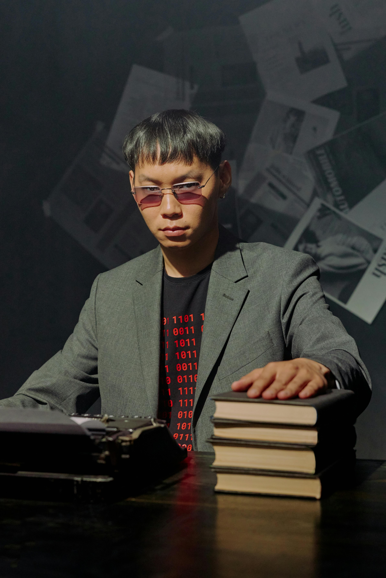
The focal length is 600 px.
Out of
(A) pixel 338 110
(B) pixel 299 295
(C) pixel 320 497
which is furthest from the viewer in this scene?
(A) pixel 338 110

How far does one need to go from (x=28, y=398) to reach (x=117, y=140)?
201cm

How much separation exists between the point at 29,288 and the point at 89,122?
96 centimetres

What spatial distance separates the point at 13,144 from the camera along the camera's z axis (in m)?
3.27

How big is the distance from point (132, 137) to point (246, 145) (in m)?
1.45

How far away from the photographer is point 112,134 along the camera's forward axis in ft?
10.4

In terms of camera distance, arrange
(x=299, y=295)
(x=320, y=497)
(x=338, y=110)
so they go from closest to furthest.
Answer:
(x=320, y=497) < (x=299, y=295) < (x=338, y=110)

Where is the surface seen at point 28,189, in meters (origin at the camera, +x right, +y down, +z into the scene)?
(-0.90, -0.54, 3.26)

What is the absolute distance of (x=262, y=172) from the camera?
117 inches

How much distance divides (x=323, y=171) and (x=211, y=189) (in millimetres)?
1429

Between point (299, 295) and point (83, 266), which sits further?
point (83, 266)

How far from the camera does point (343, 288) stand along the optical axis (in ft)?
9.39

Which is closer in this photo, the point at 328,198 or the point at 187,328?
the point at 187,328

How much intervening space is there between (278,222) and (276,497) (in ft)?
7.39

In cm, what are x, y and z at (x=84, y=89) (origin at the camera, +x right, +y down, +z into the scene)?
(-59, -108, 322)

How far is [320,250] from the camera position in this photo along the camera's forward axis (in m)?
2.87

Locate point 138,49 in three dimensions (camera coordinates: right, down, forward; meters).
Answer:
(-0.29, -1.25, 3.12)

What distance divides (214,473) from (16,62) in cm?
296

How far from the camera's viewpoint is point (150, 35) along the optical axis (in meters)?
3.10

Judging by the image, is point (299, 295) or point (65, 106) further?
point (65, 106)

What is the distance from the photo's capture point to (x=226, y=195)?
121 inches

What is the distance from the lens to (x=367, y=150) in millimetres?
2809

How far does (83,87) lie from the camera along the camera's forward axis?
3223 mm
